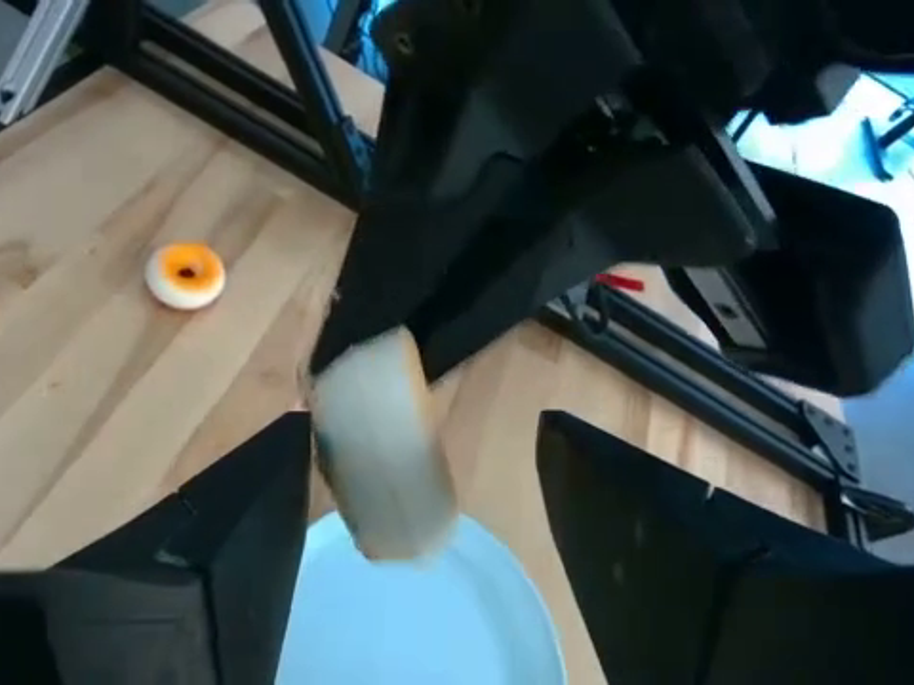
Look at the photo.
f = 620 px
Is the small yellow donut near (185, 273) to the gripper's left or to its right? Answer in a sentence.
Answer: To bring the tool in line with the small yellow donut near (185, 273), nudge it left.
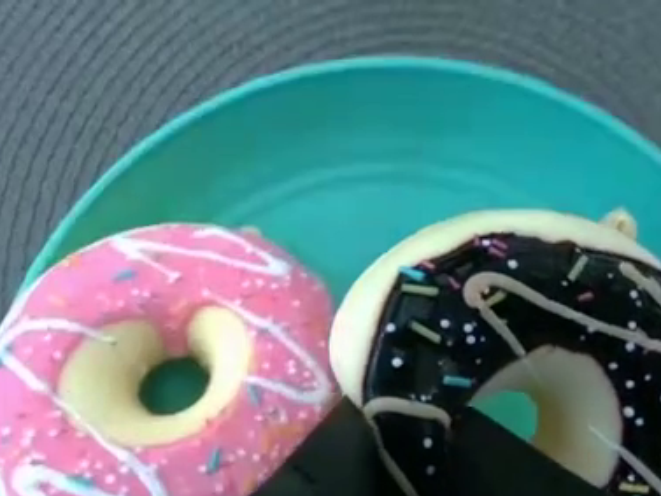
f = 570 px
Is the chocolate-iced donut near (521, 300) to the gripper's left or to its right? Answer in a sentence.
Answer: To bring the tool in line with the chocolate-iced donut near (521, 300), nudge it right.
